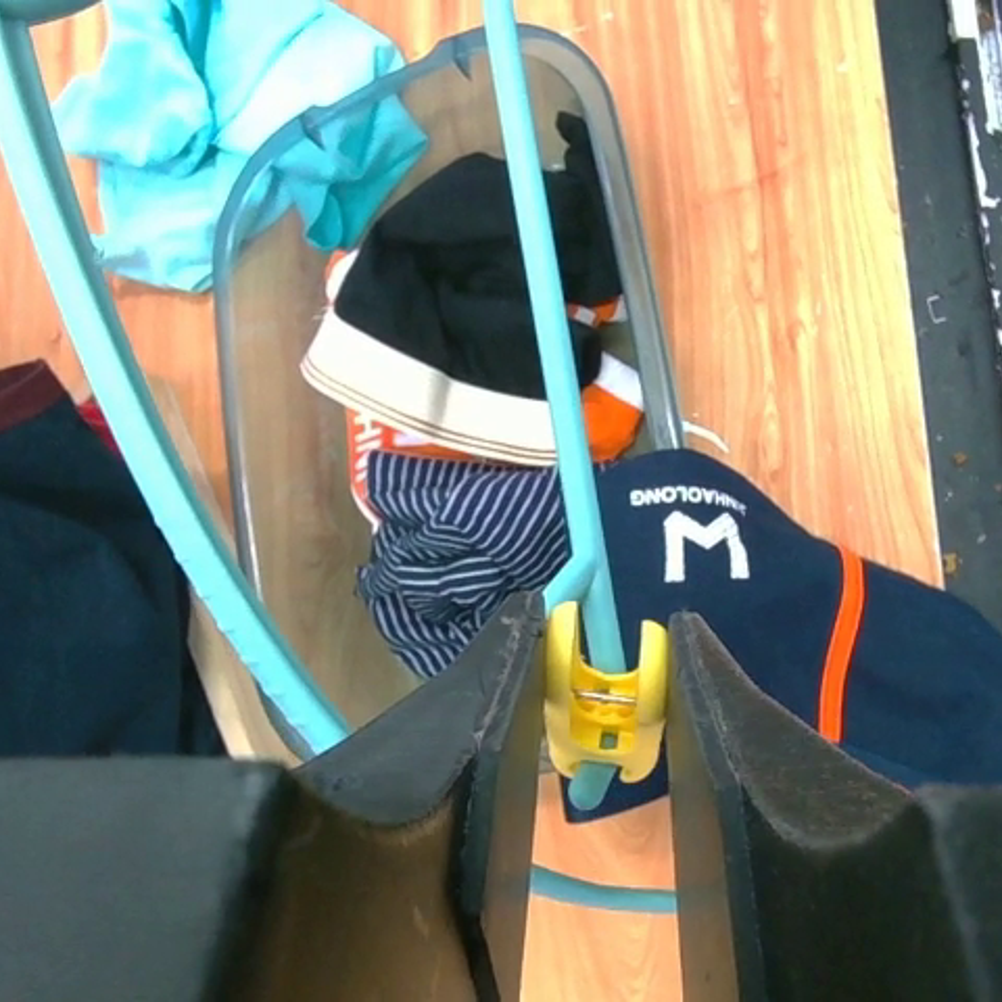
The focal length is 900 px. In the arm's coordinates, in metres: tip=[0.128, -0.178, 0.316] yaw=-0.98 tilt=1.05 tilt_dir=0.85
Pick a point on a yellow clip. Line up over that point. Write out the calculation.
Yellow clip: pixel (604, 700)
Where the gripper would land: (867, 623)
Gap right in the image ≈ 0.002 m
Gap up in the image ≈ -0.012 m
Image right, in the arm's axes = (cos(yaw), sin(yaw)) = (cos(-0.98), sin(-0.98)) = (0.557, -0.830)
Image up, in the arm's axes = (-sin(yaw), cos(yaw)) = (0.830, 0.557)
Move = gap right * image right + gap up * image up = 0.002 * (0.557, -0.830) + (-0.012) * (0.830, 0.557) = (-0.009, -0.008) m
New position = tip + move = (0.128, -0.178) + (-0.009, -0.008) = (0.119, -0.186) m
Length of the move = sqrt((-0.009)^2 + (-0.008)^2) = 0.012 m
Lined up already (within 0.02 m)? 0.012 < 0.02, so yes
